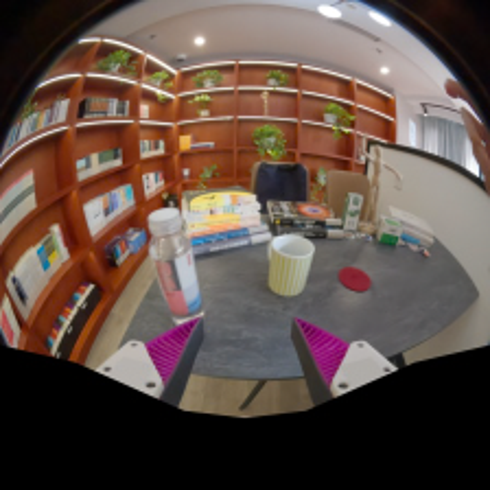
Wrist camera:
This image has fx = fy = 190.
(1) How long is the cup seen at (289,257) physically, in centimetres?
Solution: Estimated 11.6 centimetres.
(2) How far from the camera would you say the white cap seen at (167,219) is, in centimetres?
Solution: It's roughly 20.9 centimetres from the lens.
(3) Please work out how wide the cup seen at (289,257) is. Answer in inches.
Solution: About 2.8 inches, judging by the image.
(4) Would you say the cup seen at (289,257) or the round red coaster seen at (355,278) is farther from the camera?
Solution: Looks like the round red coaster.
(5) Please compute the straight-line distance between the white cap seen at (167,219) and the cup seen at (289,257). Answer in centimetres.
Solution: Roughly 20.1 centimetres.
